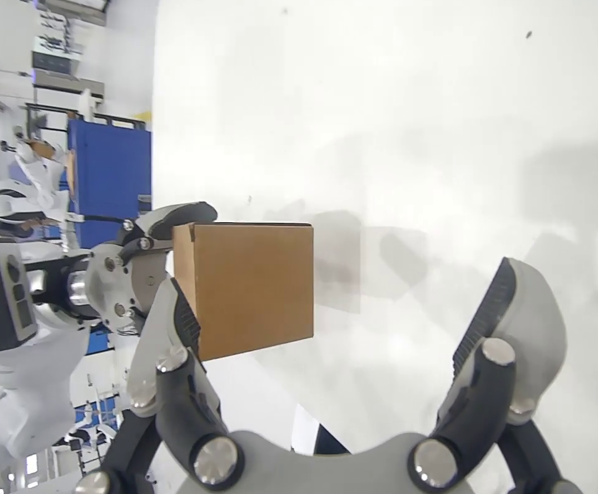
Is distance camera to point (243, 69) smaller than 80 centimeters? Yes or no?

yes

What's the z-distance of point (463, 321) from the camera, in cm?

18.2 centimeters

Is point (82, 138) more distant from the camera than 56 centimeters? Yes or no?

yes

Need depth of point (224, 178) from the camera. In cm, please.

44.2 centimeters

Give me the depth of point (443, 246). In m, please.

0.191 meters

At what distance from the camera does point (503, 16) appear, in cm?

15.9 centimeters

